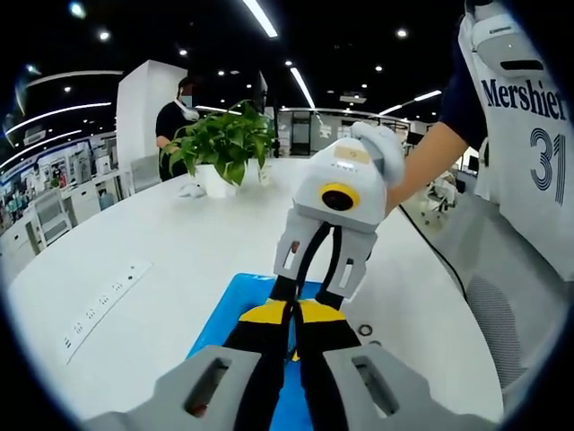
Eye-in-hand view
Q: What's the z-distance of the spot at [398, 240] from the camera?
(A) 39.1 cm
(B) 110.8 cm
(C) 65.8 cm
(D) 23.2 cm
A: (A)
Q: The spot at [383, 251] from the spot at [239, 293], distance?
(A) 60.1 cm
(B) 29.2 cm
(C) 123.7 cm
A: (B)
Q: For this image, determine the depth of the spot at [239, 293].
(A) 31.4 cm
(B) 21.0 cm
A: (B)
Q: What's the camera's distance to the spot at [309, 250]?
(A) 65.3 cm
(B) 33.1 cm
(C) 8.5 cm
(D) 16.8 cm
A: (D)
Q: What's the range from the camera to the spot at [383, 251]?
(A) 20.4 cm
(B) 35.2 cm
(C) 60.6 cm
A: (B)
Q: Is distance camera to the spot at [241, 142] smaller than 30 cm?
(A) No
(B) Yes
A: (A)
